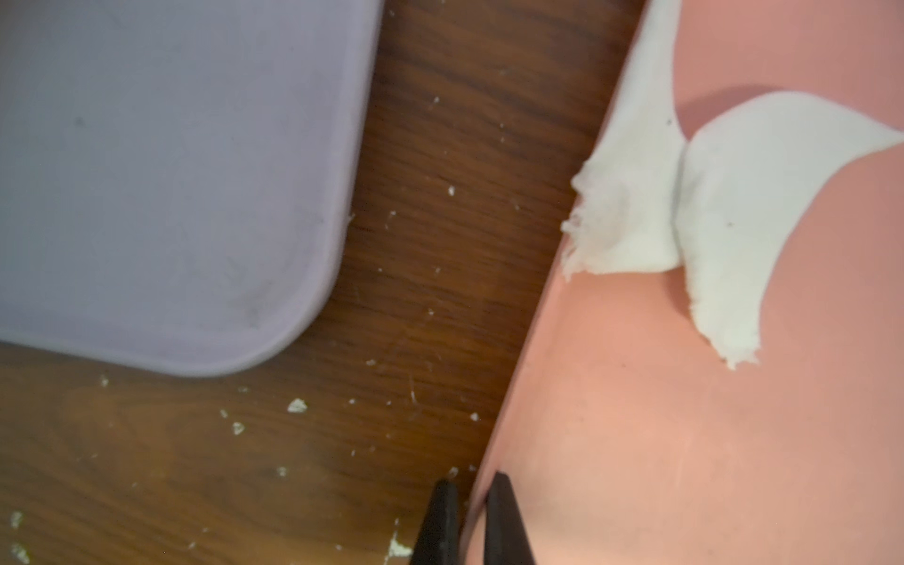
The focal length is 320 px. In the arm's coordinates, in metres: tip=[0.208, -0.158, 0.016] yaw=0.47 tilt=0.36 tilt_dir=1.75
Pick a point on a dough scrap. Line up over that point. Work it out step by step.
Dough scrap: pixel (710, 205)
Spot straight below the gripper: (451, 474)
Gap right in the image ≈ 0.066 m
Gap up in the image ≈ 0.074 m
Image right, in the arm's axes = (cos(yaw), sin(yaw)) = (cos(0.47), sin(0.47)) = (0.892, 0.453)
Image up, in the arm's axes = (-sin(yaw), cos(yaw)) = (-0.453, 0.892)
Move = gap right × image right + gap up × image up = 0.066 × (0.892, 0.453) + 0.074 × (-0.453, 0.892) = (0.025, 0.096) m
New position = tip + move = (0.208, -0.158) + (0.025, 0.096) = (0.233, -0.062) m
Length of the move = √(0.025² + 0.096²) = 0.099 m
Lined up already (within 0.02 m)? 0.099 ≥ 0.02, so no
